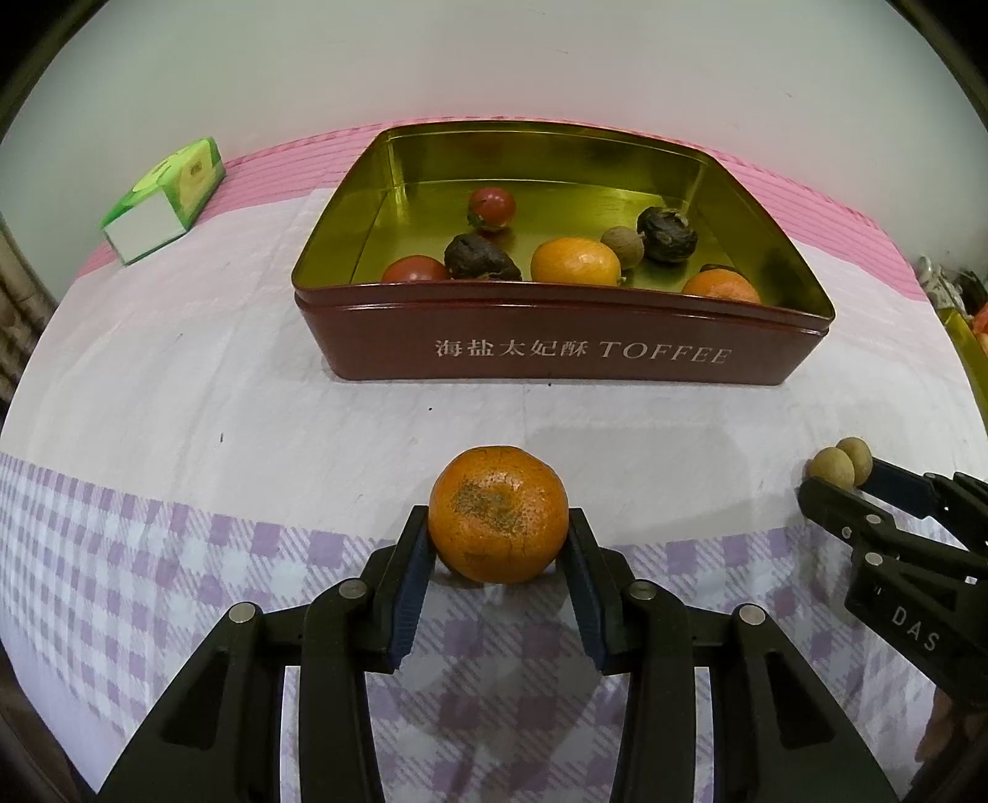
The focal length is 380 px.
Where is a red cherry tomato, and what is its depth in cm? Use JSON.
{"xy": [492, 204], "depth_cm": 18.5}
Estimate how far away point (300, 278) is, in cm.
12.0
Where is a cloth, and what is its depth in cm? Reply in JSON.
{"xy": [190, 464], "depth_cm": 13.1}
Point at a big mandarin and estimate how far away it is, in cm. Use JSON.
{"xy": [499, 508], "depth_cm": 9.7}
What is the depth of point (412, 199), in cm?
22.3
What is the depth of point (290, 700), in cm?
9.0
